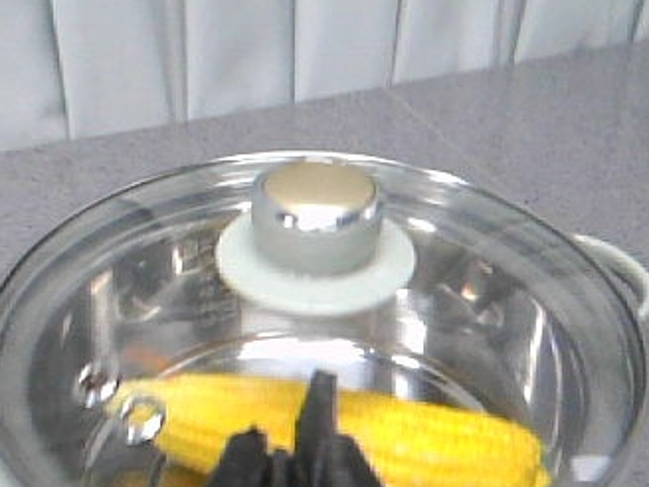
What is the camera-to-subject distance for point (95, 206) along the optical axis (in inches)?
16.44

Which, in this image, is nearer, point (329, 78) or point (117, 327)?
point (117, 327)

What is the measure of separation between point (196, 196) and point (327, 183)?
5.11 inches

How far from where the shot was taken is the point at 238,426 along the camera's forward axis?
368 mm

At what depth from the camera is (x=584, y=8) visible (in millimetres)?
908

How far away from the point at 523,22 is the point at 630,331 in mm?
594

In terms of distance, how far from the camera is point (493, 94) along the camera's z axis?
0.881m

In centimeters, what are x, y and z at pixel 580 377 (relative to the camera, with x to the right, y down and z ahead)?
(9.4, 4.9, 35.7)

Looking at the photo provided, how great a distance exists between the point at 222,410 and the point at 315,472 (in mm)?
269

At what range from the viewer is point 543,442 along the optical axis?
0.368m

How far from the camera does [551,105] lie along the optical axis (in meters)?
0.860

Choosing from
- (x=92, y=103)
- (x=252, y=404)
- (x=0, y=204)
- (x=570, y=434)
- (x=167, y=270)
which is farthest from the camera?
(x=92, y=103)

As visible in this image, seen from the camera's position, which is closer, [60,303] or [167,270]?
[60,303]

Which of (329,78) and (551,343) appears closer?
(551,343)

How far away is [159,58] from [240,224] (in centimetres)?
44.6

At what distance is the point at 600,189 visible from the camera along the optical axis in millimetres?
740

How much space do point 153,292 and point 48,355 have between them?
2.91 inches

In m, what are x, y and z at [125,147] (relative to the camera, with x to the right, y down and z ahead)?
(-0.156, -0.075, 0.761)

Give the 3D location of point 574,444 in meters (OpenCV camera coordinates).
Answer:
(0.084, 0.067, 0.326)

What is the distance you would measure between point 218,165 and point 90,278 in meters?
0.084

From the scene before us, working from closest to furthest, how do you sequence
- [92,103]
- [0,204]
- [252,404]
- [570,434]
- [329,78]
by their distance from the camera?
1. [570,434]
2. [252,404]
3. [0,204]
4. [92,103]
5. [329,78]

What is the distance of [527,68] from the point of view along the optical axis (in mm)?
928

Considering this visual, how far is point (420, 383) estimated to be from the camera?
1.445 ft
